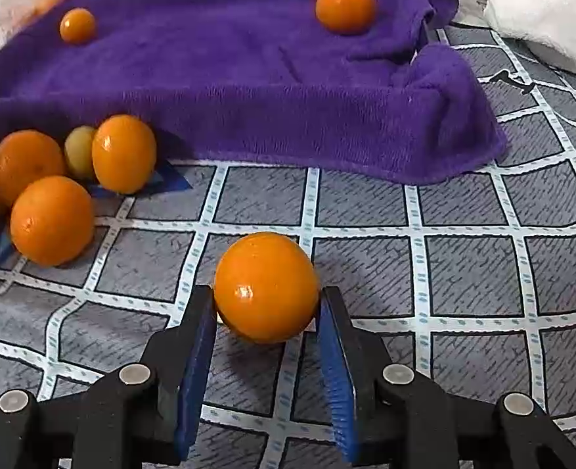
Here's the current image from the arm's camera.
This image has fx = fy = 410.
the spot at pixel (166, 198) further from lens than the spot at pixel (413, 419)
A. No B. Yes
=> B. Yes
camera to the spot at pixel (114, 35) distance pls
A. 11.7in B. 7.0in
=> A. 11.7in
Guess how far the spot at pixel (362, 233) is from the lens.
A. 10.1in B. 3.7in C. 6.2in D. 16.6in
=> C. 6.2in
